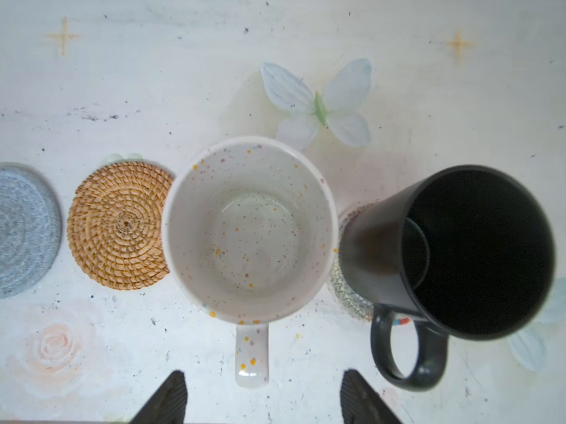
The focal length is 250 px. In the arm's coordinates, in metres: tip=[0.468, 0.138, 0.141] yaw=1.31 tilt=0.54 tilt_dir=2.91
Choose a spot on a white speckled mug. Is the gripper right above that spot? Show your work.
White speckled mug: at (249, 215)
Spot straight below the gripper: (262, 347)
Gap right in the image ≈ -0.011 m
Gap up in the image ≈ 0.078 m
Image right, in the arm's axes = (cos(yaw), sin(yaw)) = (cos(1.31), sin(1.31)) = (0.258, 0.966)
Image up, in the arm's axes = (-sin(yaw), cos(yaw)) = (-0.966, 0.258)
Move = gap right × image right + gap up × image up = -0.011 × (0.258, 0.966) + 0.078 × (-0.966, 0.258) = (-0.078, 0.009) m
Goal = tip + move = (0.468, 0.138) + (-0.078, 0.009) = (0.390, 0.147) m
Length of the move = √((-0.078)² + 0.009²) = 0.079 m
Lined up (within 0.02 m)? 0.079 ≥ 0.02, so no
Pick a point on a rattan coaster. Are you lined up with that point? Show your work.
Rattan coaster: at (115, 213)
Spot straight below the gripper: (262, 347)
Gap right in the image ≈ -0.131 m
Gap up in the image ≈ 0.082 m
Image right, in the arm's axes = (cos(yaw), sin(yaw)) = (cos(1.31), sin(1.31)) = (0.258, 0.966)
Image up, in the arm's axes = (-sin(yaw), cos(yaw)) = (-0.966, 0.258)
Move = gap right × image right + gap up × image up = -0.131 × (0.258, 0.966) + 0.082 × (-0.966, 0.258) = (-0.113, -0.105) m
Goal = tip + move = (0.468, 0.138) + (-0.113, -0.105) = (0.355, 0.033) m
Length of the move = √((-0.113)² + (-0.105)²) = 0.154 m
Lined up (within 0.02 m)? 0.154 ≥ 0.02, so no
